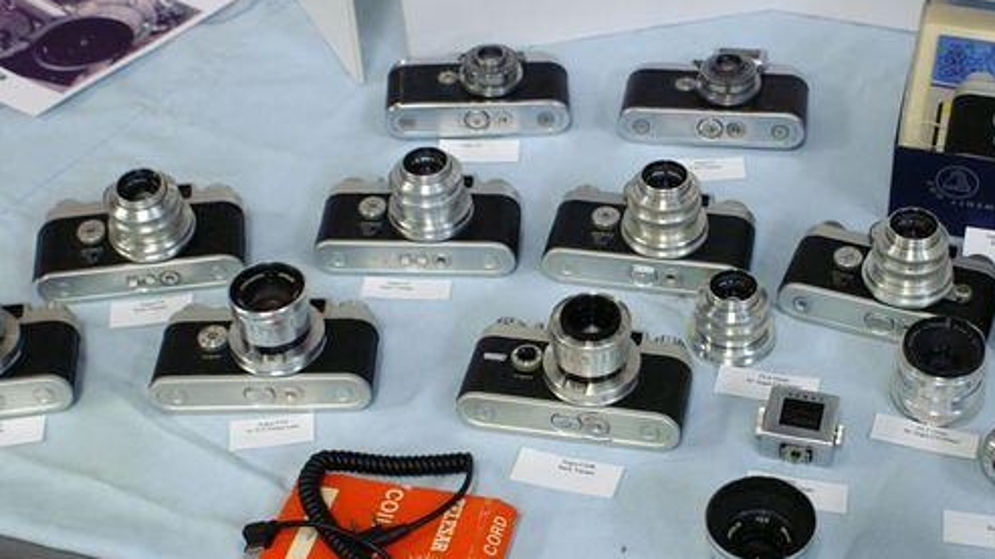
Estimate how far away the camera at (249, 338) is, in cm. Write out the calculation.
Opposite edges: (160, 340), (381, 340)
Physical size ≈ 13.2 cm
Size in pixels = 381 − 160 = 221 px
Focal length ≈ 1500 px
Depth = focal length × physical size ÷ size in pixels = 1500 × 13.2 ÷ 221 = 89.6 cm
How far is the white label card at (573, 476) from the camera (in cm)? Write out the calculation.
Opposite edges: (514, 463), (619, 484)
Physical size ≈ 6.1 cm
Size in pixels = √((619 − 514)² + (484 − 463)²) = 107 px
Depth = focal length × physical size ÷ size in pixels = 1500 × 6.1 ÷ 107 = 85.5 cm
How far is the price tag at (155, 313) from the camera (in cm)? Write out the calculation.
Opposite edges: (108, 311), (192, 302)
Physical size ≈ 5.4 cm
Size in pixels = √((192 − 108)² + (311 − 302)²) = 84 px
Depth = focal length × physical size ÷ size in pixels = 1500 × 5.4 ÷ 84 = 96.4 cm
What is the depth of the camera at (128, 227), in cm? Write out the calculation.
Opposite edges: (35, 242), (247, 222)
Physical size ≈ 13.8 cm
Size in pixels = √((247 − 35)² + (242 − 222)²) = 213 px
Depth = focal length × physical size ÷ size in pixels = 1500 × 13.8 ÷ 213 = 97.2 cm
